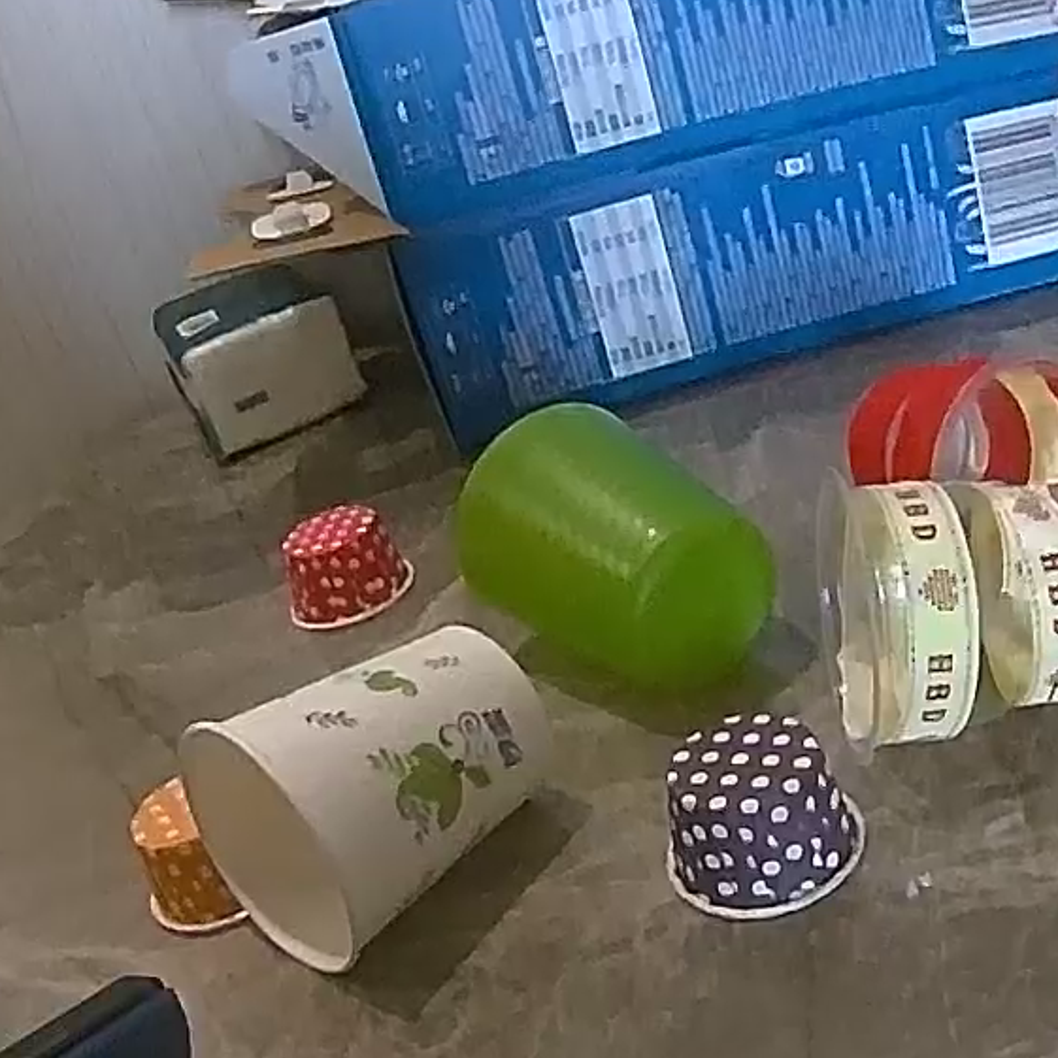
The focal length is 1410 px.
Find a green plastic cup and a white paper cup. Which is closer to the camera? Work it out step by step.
Green plastic cup: pixel (585, 530), depth ≈ 40.6 cm
White paper cup: pixel (346, 794), depth ≈ 32.9 cm
Compare the depths: 32.9 < 40.6
Closer: white paper cup
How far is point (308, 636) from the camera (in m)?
0.525
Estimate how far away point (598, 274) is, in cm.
59.7
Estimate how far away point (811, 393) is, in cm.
59.3
